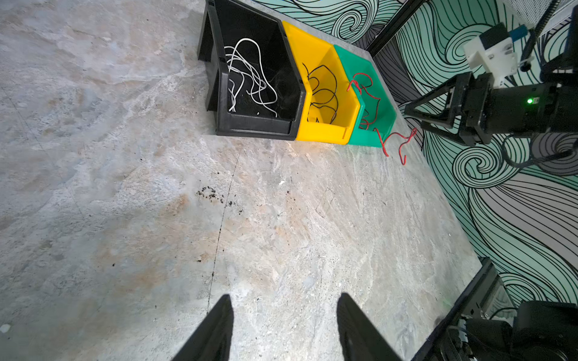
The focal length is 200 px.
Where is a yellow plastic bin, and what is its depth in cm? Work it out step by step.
Location: (332, 112)
Edges: (319, 38), (331, 143)
Apparent size = √((331 - 319)² + (143 - 38)²) = 106 px
Actual size ≈ 18.7 cm
Depth = focal length · actual size / apparent size = 200 · 18.7 / 106 = 35.3 cm
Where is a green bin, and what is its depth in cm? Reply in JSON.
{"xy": [366, 138], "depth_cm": 41.7}
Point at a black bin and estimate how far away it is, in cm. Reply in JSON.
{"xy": [233, 21], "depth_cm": 30.5}
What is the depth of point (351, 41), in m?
0.710
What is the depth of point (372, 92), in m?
0.448
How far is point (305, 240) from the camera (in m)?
0.288
